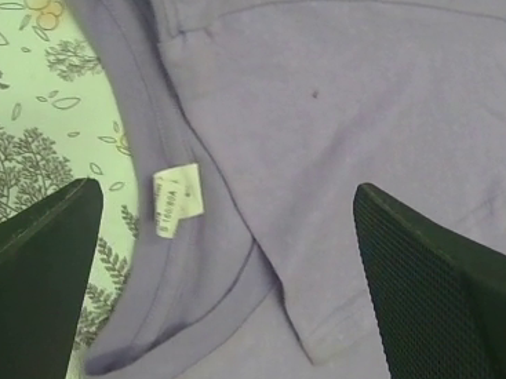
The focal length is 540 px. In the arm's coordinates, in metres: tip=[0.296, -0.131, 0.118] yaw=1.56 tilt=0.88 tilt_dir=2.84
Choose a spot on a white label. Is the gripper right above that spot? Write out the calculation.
White label: at (175, 185)
Spot straight below the gripper: (151, 158)
Gap right in the image: about 0.011 m
Gap up in the image: about -0.013 m
Image right, in the arm's axes = (cos(yaw), sin(yaw)) = (cos(1.56), sin(1.56)) = (0.011, 1.000)
Image up, in the arm's axes = (-sin(yaw), cos(yaw)) = (-1.000, 0.011)
Move = gap right * image right + gap up * image up = 0.011 * (0.011, 1.000) + (-0.013) * (-1.000, 0.011) = (0.013, 0.011) m
New position = tip + move = (0.296, -0.131) + (0.013, 0.011) = (0.309, -0.120) m
Length of the move = sqrt(0.013^2 + 0.011^2) = 0.017 m
Lined up (within 0.02 m)? 0.017 < 0.02, so yes
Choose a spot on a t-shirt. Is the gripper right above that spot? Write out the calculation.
T-shirt: at (304, 42)
Spot straight below the gripper: (151, 158)
Gap right in the image: about 0.073 m
Gap up in the image: about 0.056 m
Image right, in the arm's axes = (cos(yaw), sin(yaw)) = (cos(1.56), sin(1.56)) = (0.011, 1.000)
Image up, in the arm's axes = (-sin(yaw), cos(yaw)) = (-1.000, 0.011)
Move = gap right * image right + gap up * image up = 0.073 * (0.011, 1.000) + 0.056 * (-1.000, 0.011) = (-0.055, 0.074) m
New position = tip + move = (0.296, -0.131) + (-0.055, 0.074) = (0.241, -0.057) m
Length of the move = sqrt((-0.055)^2 + 0.074^2) = 0.092 m
Lined up (within 0.02 m)? 0.092 >= 0.02, so no
